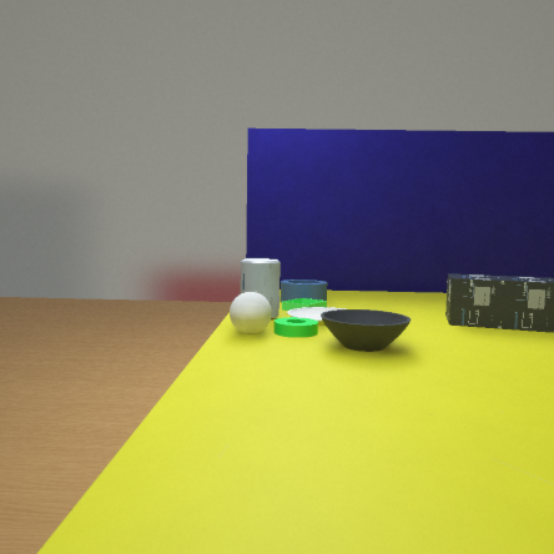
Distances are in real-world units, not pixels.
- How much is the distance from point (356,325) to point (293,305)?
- 35 centimeters
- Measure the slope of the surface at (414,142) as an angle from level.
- 90 degrees
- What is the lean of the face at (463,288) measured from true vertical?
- 0 degrees
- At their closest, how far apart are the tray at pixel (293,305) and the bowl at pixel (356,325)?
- 21 centimeters
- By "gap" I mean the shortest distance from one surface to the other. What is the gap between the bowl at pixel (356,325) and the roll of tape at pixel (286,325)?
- 3 centimeters
